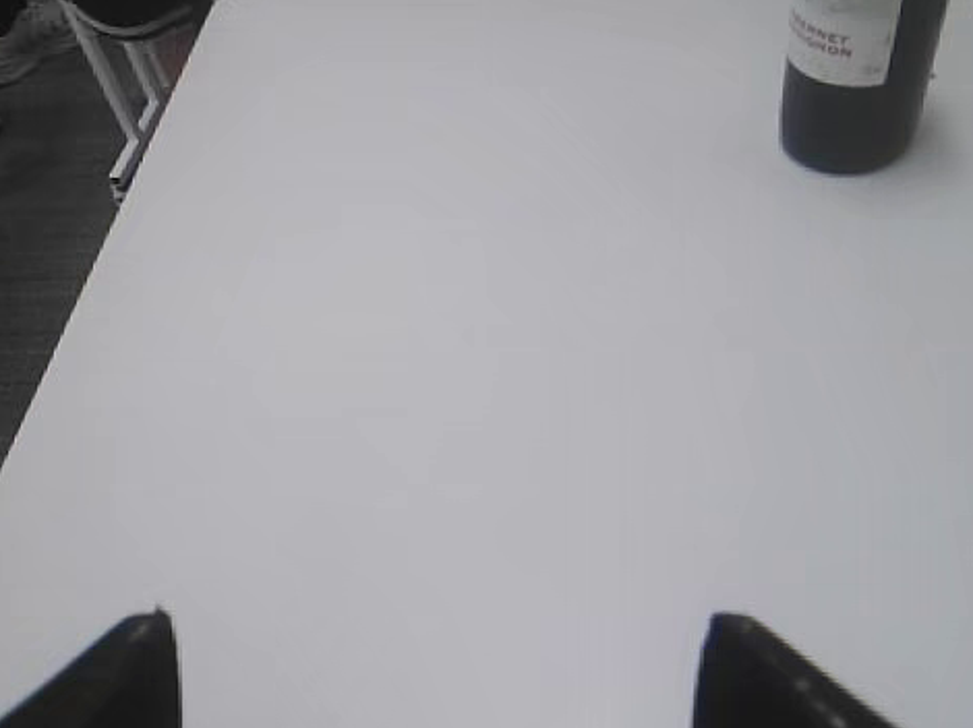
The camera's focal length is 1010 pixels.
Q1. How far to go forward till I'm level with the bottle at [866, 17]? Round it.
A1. 28 cm

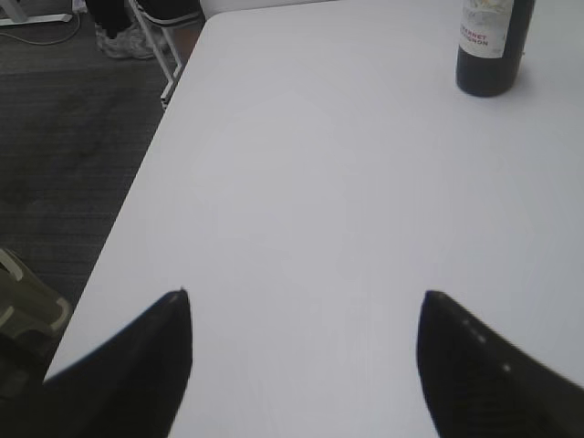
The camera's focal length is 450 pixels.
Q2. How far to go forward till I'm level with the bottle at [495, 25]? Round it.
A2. 28 cm

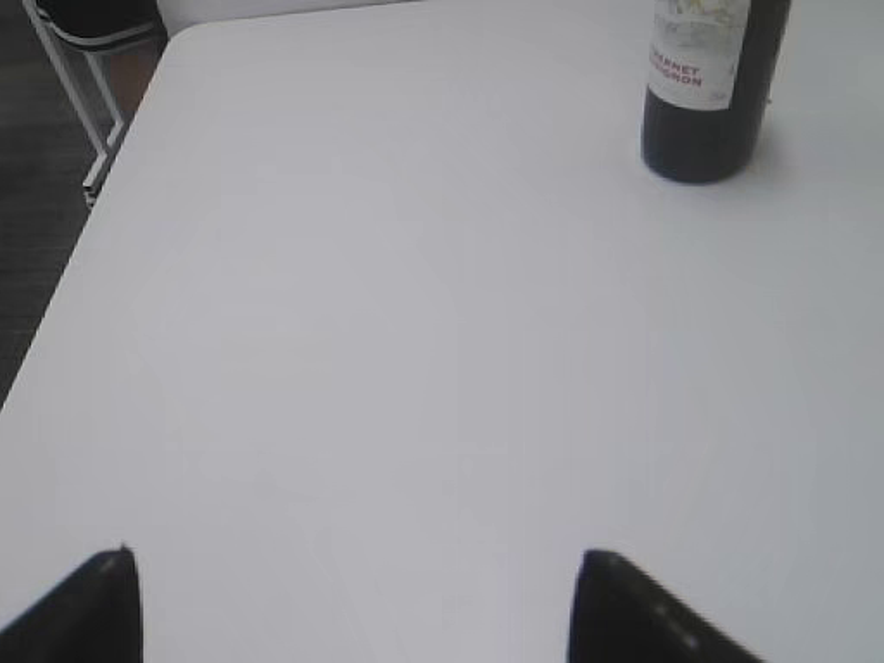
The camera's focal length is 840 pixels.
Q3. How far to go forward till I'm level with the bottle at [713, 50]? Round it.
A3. 28 cm

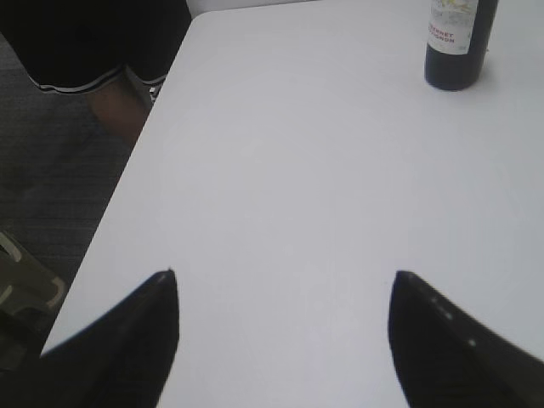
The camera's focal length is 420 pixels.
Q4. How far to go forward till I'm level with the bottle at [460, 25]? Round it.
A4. 28 cm

